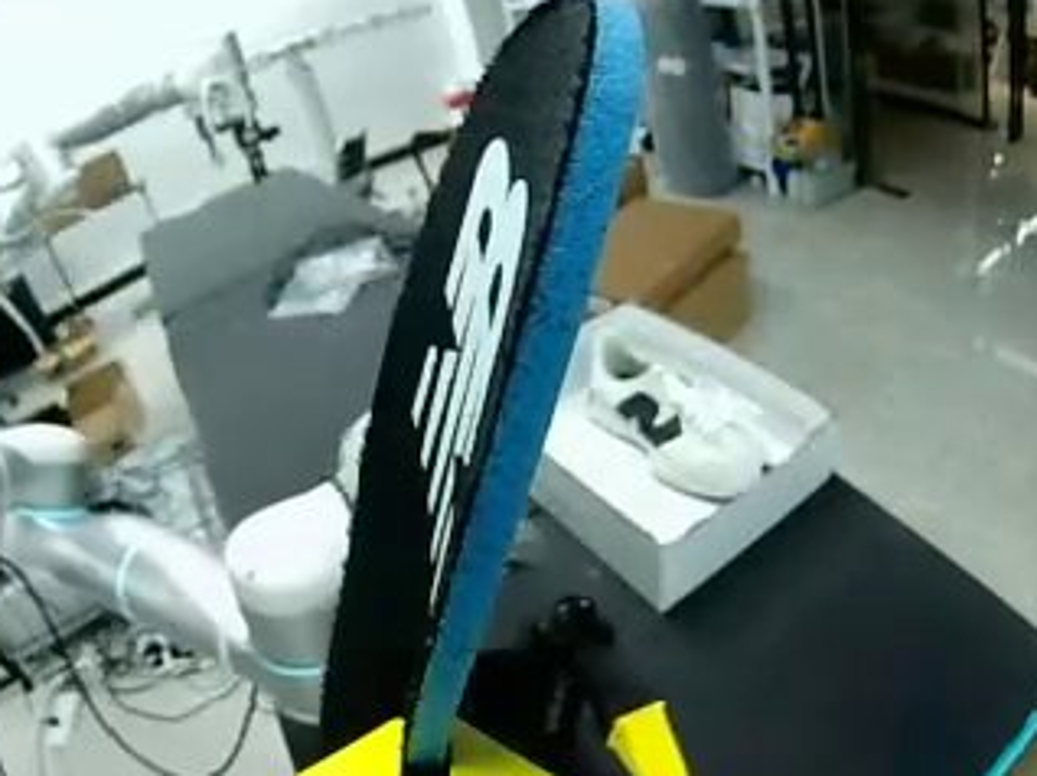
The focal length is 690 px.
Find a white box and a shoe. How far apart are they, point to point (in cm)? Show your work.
White box: at (653, 549), depth ≈ 63.3 cm
Shoe: at (689, 425), depth ≈ 77.4 cm
Gap across the image ≈ 16.0 cm
Depth gap = 77.4 − 63.3 = 14.1 cm
Total distance = √(gap across the image² + depth gap²) = √(16.0² + 14.1²) = 21.3 cm
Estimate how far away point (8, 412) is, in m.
3.52
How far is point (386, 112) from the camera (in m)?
4.59
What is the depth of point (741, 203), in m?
3.13
